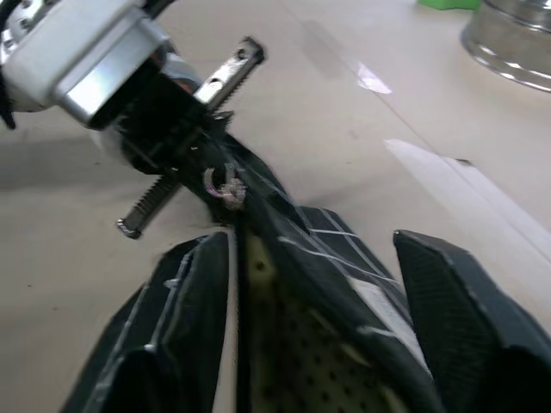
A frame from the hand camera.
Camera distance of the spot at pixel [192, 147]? approx. 14 cm
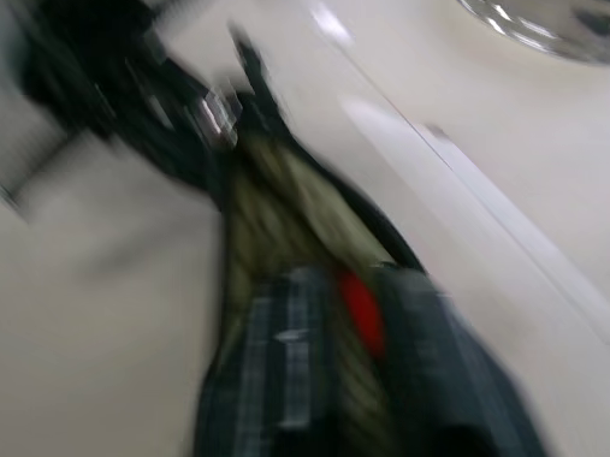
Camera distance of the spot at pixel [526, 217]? approx. 28 cm
